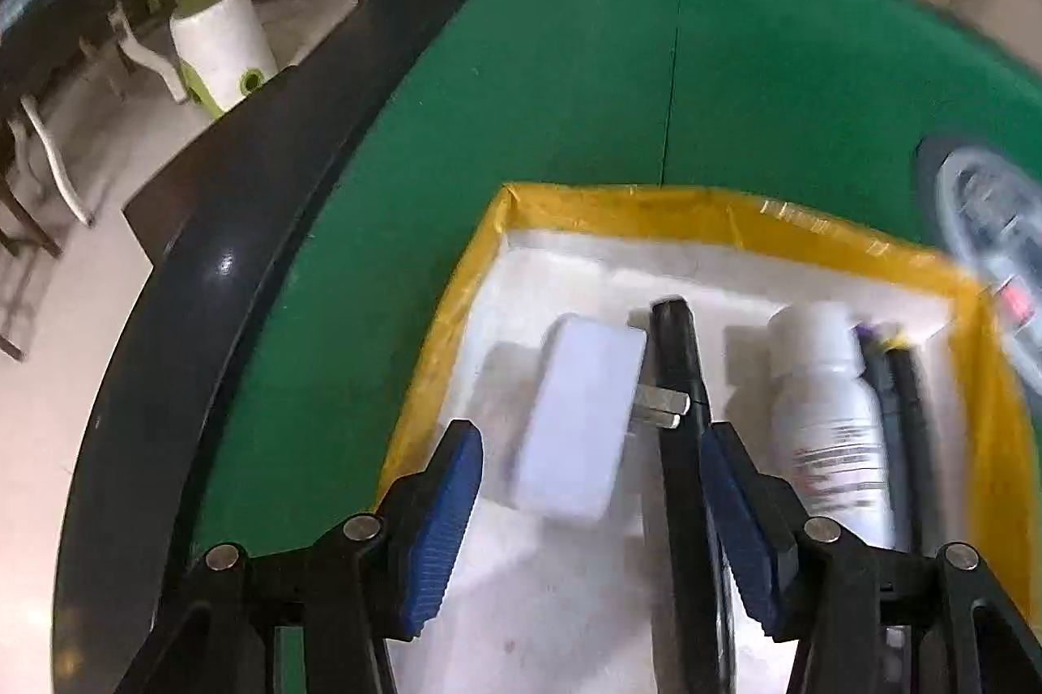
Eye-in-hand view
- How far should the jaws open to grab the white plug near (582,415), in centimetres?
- Around 2.2 cm, I'd say.
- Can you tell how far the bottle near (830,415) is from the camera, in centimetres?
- It's 12.9 cm away.
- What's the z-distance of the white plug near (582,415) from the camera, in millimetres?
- About 110 mm.
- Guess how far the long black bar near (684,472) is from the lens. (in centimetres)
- Roughly 12.6 cm from the viewpoint.
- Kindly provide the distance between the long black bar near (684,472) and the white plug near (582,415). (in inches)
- Estimated: 1.5 in.
